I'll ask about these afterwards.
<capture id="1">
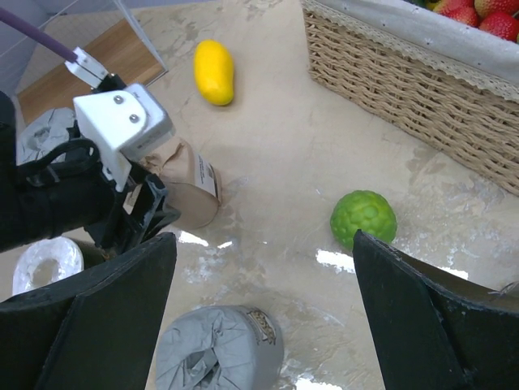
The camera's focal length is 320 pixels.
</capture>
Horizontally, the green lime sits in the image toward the right.
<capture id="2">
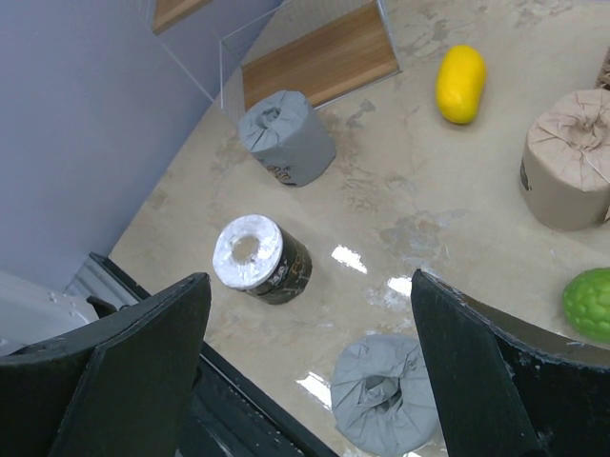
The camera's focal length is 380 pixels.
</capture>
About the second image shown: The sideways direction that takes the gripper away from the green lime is left.
